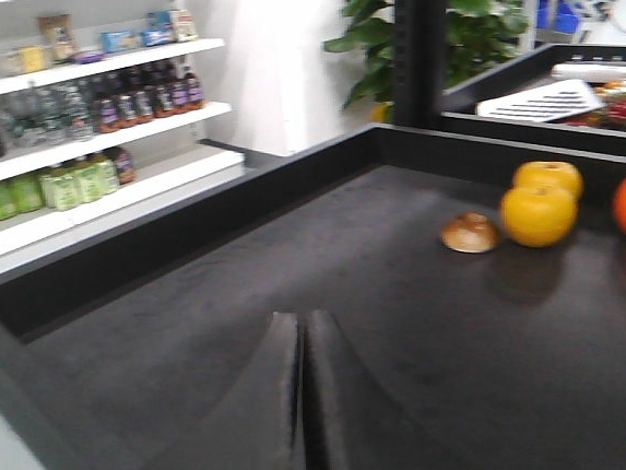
(1) So how far is point <150, 73> from the black table seen at <224, 302>?
Solution: 80.2 inches
(2) So how far is point <521, 83> from point <384, 288>?
Solution: 38.7 inches
(3) So how far is point <557, 150> from point <156, 212>?
Solution: 22.5 inches
(4) So how far is point <306, 436> from point <521, 85>?
Solution: 56.6 inches
